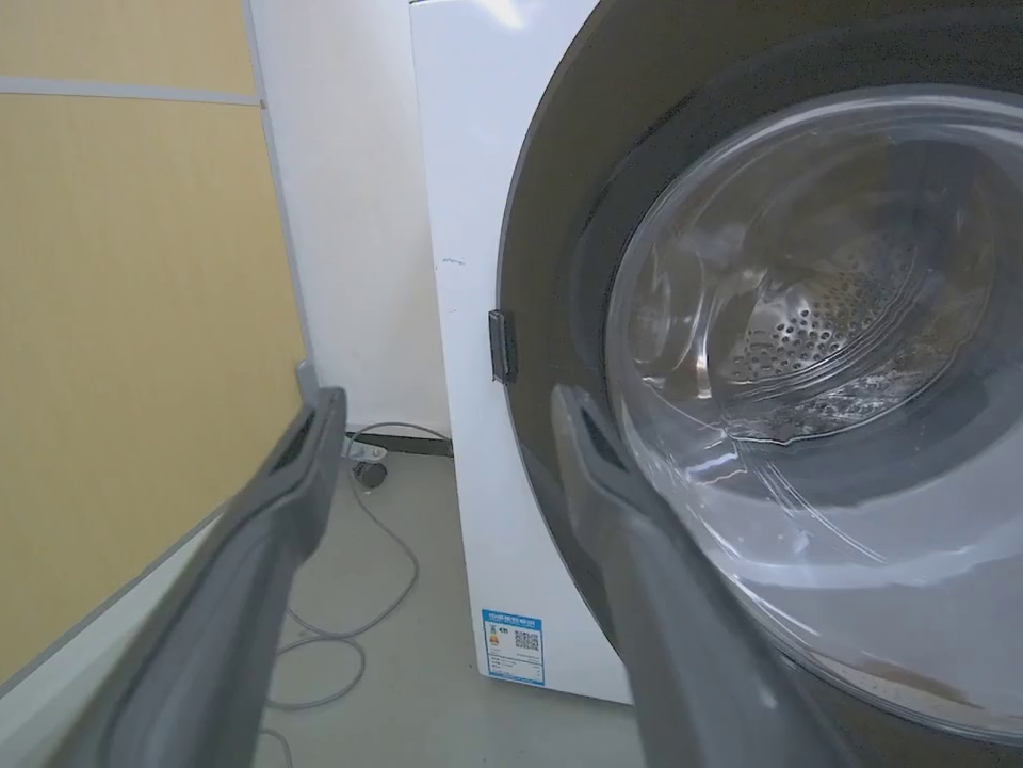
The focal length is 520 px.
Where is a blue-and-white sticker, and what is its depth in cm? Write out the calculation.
Location: (514, 638)
Opposite edges: (486, 648), (542, 648)
Span in pixels = 542 - 486 = 56 px
Real span: about 6.7 cm
Distance = focal length * real span / span in pixels = 520 * 6.7 / 56 = 62.2 cm
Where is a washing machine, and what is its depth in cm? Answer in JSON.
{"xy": [789, 204], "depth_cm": 37.6}
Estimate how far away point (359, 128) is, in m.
1.006
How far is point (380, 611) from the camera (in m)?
0.794
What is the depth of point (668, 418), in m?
0.467
